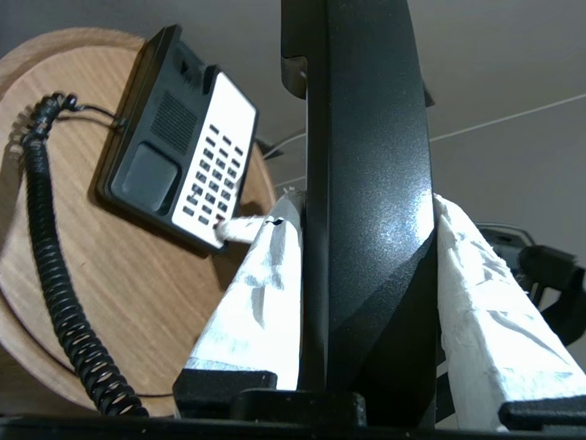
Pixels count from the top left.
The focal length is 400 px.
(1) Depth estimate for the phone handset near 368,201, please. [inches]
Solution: Its depth is about 3.8 inches.
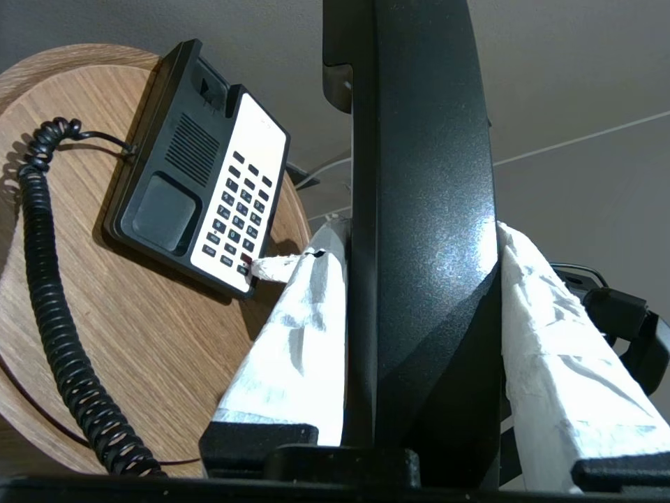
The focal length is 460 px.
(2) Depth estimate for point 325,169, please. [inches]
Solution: Its depth is about 39.7 inches.
